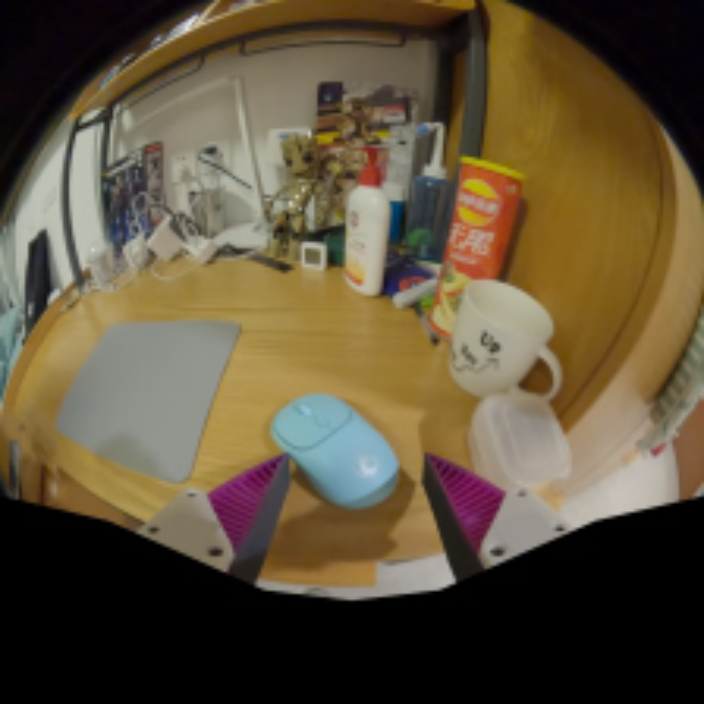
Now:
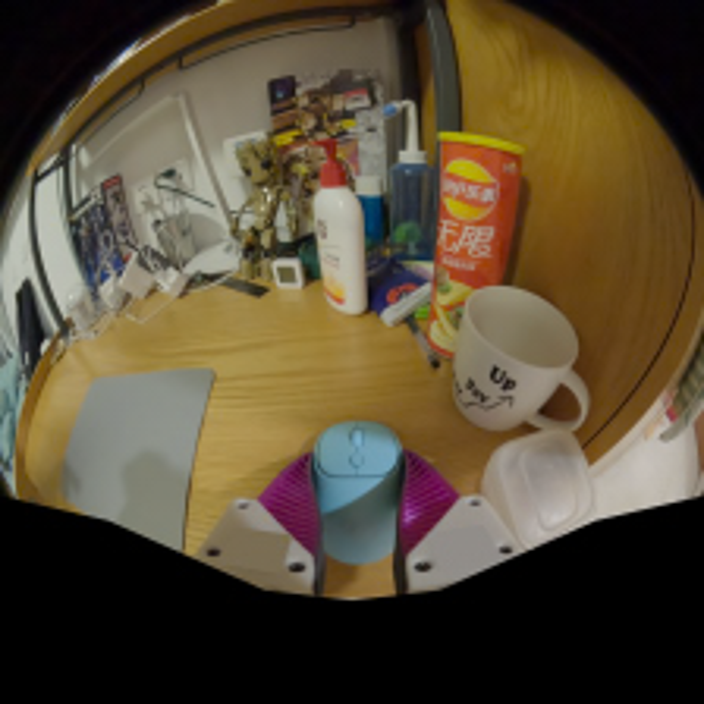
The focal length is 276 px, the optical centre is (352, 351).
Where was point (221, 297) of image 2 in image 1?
[247, 268]
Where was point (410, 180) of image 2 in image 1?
[430, 191]
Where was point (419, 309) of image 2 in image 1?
[425, 298]
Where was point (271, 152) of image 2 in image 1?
[313, 148]
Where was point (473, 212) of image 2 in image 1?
[479, 219]
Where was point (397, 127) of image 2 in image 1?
[425, 144]
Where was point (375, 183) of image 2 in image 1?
[398, 191]
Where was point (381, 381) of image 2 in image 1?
[389, 348]
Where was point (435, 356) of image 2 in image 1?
[435, 335]
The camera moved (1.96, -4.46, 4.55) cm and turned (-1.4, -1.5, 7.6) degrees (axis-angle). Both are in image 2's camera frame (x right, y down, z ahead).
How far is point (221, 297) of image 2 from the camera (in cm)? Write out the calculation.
Match in image 1: (247, 268)
Lens distortion: too large to triangulate
Estimated depth ≈ 39.5 cm
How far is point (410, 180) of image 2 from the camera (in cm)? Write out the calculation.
Match in image 1: (430, 191)
Lens distortion: too large to triangulate
Estimated depth ≈ 30.8 cm
